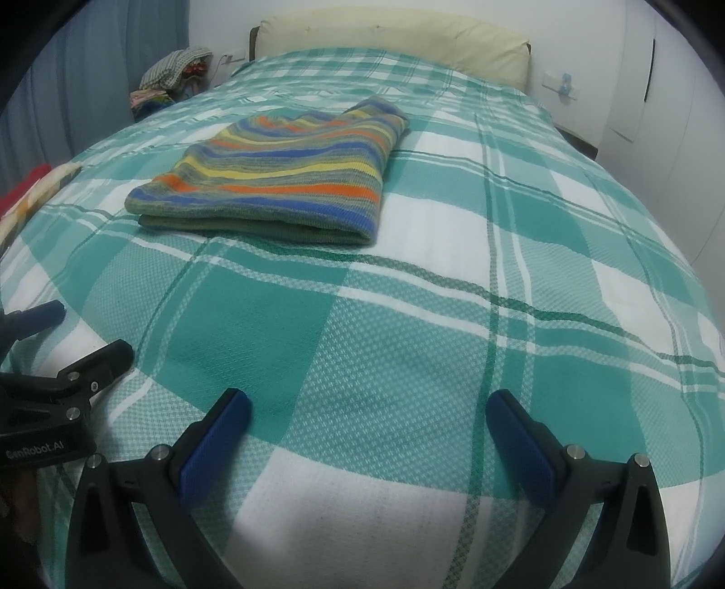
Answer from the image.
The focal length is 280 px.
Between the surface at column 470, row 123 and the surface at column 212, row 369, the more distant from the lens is the surface at column 470, row 123.
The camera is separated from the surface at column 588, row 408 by 8.7 centimeters.
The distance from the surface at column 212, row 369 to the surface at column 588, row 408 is 15.8 centimeters.
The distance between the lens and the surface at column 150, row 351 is 9.5 centimeters.
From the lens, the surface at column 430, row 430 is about 8.5 centimeters away.
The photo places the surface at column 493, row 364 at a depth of 10.2 centimeters.
